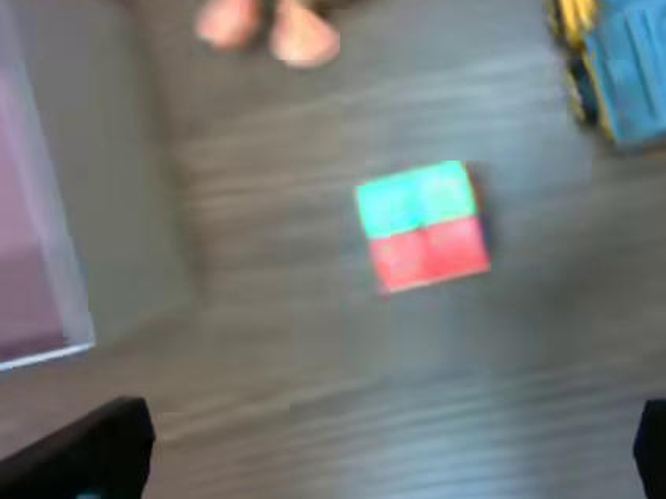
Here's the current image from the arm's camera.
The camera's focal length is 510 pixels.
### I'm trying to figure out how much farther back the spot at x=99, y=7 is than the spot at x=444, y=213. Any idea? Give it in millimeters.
64

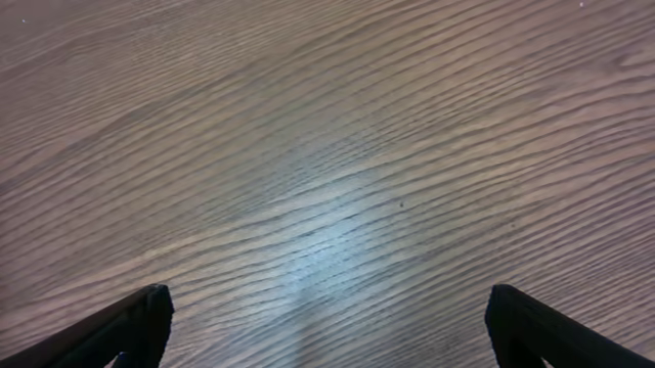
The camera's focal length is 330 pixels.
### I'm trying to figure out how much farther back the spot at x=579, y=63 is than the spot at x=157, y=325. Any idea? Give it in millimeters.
154

